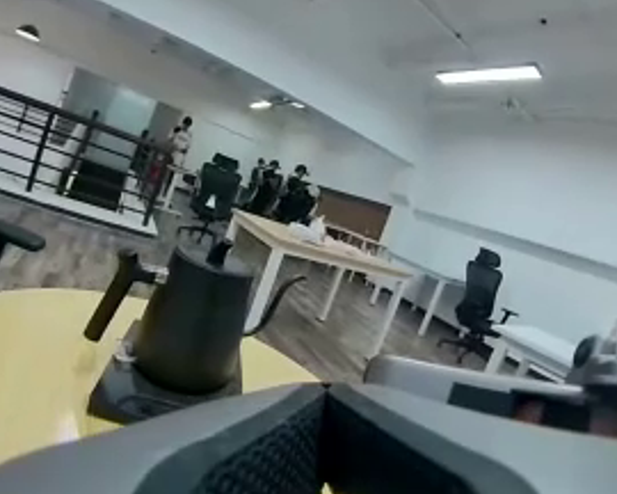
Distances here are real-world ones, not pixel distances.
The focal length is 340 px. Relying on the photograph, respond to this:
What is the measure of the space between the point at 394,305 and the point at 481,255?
1.816m

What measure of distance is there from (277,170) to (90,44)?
3.734 metres

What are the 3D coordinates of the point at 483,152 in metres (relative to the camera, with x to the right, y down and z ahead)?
(2.632, -1.389, 4.691)

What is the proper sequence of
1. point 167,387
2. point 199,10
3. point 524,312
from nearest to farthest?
point 167,387 → point 199,10 → point 524,312

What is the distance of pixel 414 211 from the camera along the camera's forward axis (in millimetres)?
5548

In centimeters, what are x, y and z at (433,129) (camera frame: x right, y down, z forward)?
(212.4, -197.9, 541.8)

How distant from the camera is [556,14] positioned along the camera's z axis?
2488 mm

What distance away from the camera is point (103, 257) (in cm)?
270.8

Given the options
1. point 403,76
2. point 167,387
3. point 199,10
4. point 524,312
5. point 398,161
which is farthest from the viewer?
point 398,161

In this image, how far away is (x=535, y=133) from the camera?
4105 mm

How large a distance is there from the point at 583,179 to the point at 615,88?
3.921 feet

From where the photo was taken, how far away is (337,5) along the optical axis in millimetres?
3857

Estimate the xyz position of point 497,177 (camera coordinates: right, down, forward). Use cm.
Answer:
(271.1, -96.1, 449.1)

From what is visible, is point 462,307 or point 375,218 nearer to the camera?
point 462,307

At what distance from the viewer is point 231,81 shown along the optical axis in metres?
5.281

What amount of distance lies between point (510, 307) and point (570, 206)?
1.515m

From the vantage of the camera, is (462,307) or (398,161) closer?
(462,307)

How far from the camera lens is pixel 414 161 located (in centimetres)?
548.8

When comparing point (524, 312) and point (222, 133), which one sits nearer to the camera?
point (524, 312)

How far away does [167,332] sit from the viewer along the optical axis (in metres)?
0.400

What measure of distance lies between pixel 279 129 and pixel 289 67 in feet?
6.443

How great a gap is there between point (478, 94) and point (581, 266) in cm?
275.6

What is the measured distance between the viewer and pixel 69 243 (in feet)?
8.671
